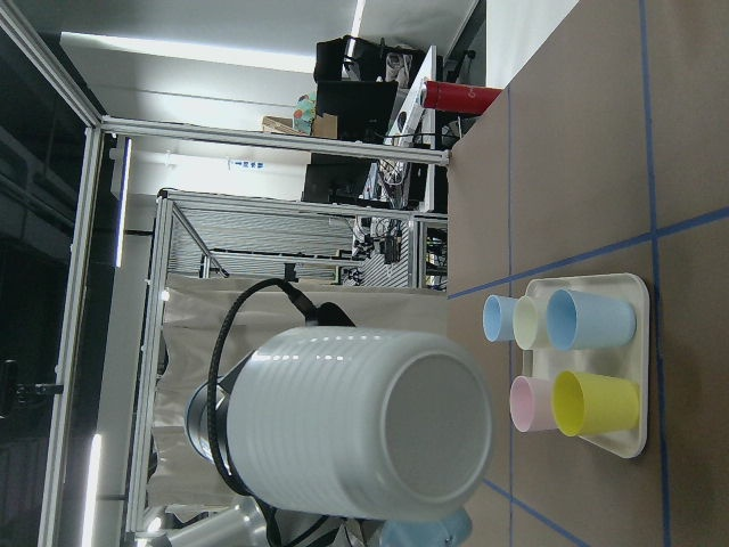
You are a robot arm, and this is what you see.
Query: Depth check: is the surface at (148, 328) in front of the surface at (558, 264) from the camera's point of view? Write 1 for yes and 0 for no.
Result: 0
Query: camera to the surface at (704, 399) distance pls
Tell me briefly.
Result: That's 52.4 centimeters.
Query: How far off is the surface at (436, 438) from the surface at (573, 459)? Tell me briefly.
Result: It comes to 61.7 centimeters.
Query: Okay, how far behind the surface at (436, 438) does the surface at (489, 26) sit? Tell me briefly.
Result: Something like 123.4 centimeters.
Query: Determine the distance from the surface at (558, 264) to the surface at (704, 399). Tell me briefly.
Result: About 33.4 centimeters, straight-line.
